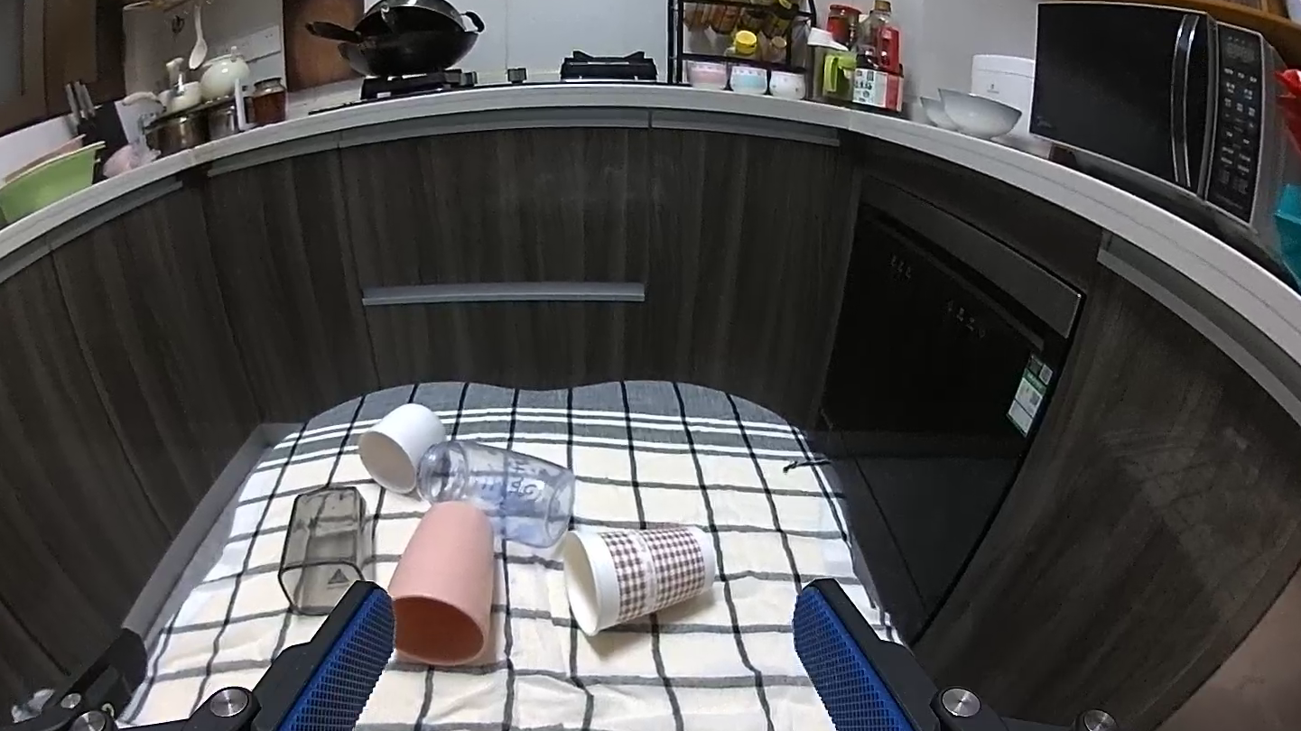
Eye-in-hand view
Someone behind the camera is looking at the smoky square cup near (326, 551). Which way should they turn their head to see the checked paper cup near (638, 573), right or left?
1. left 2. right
2
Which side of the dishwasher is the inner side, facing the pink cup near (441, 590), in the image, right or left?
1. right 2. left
2
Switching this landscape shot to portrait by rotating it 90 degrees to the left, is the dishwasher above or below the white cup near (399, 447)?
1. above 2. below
1
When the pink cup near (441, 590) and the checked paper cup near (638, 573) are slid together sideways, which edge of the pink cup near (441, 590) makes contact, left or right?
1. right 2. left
1
